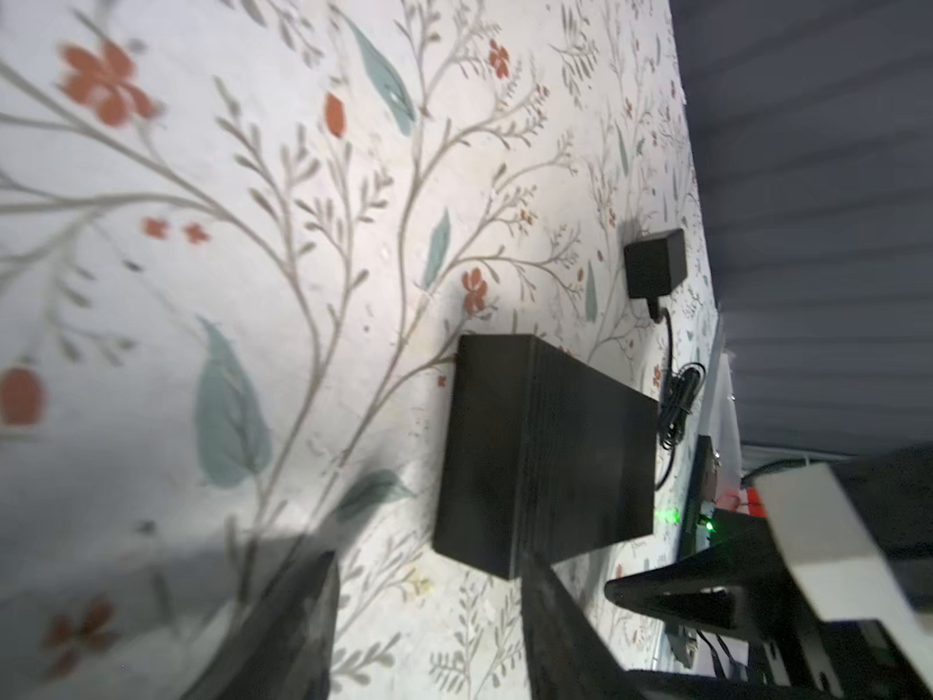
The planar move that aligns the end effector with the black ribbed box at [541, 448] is 3.6 centimeters right and 0.8 centimeters up.
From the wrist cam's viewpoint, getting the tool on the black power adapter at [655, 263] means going up.
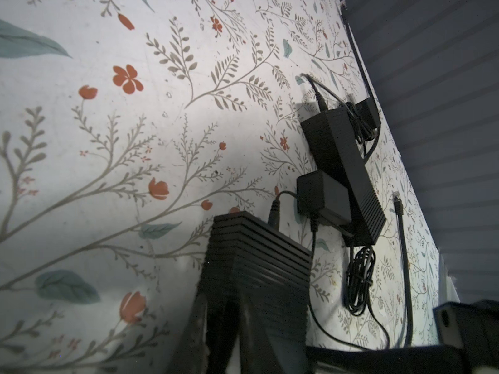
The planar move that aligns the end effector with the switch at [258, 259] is 1.9 centimeters right and 0.7 centimeters up.
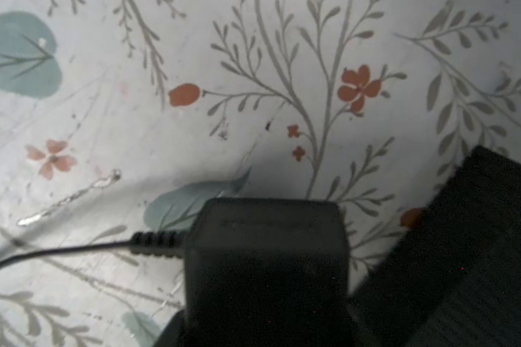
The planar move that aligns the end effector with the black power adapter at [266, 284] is 0.1 centimeters right and 2.7 centimeters up.
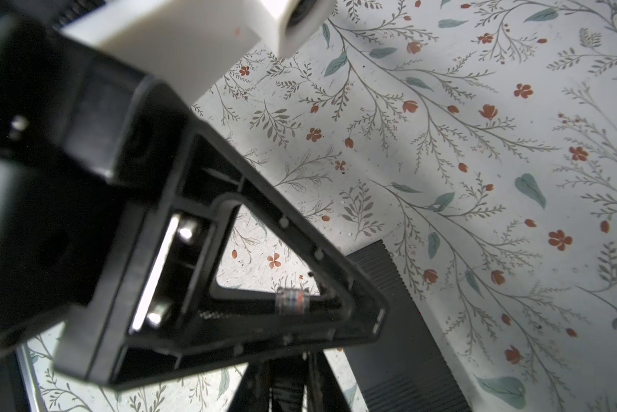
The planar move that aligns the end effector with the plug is 0.3 centimeters right and 2.0 centimeters up.
